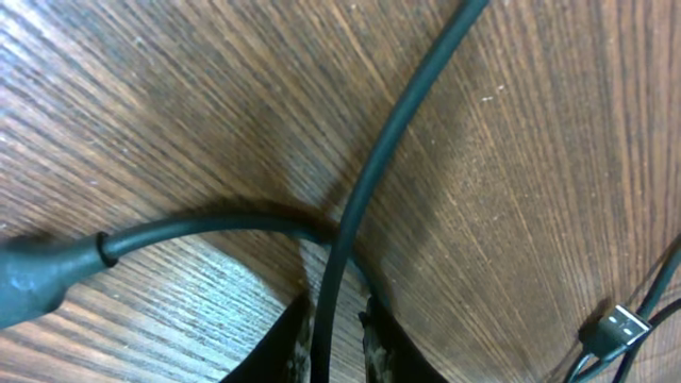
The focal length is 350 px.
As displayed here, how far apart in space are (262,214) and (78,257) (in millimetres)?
36

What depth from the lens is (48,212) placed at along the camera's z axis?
6.4cm

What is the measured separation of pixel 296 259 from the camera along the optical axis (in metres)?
0.09

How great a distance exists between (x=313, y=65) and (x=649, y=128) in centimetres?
9.9

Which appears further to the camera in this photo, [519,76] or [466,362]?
[466,362]

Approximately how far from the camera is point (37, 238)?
0.216 feet

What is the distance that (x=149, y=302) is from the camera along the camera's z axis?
0.08 meters

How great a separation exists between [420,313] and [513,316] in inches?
1.78

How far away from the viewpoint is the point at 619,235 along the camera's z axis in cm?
12.3

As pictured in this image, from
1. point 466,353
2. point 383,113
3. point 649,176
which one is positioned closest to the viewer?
point 383,113

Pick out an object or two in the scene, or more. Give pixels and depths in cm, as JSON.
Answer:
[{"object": "USB plug", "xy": [616, 327], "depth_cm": 15.1}]

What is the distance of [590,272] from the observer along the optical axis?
0.13m

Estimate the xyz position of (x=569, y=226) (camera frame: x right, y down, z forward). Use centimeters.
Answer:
(7.4, 1.1, 11.1)

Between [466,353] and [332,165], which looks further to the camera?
[466,353]

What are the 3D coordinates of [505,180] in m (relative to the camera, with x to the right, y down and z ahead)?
(0.044, -0.003, 0.092)

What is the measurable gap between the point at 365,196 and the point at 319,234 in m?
0.01

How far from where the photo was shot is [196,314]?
8.8 centimetres

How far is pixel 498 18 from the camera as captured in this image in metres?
0.07
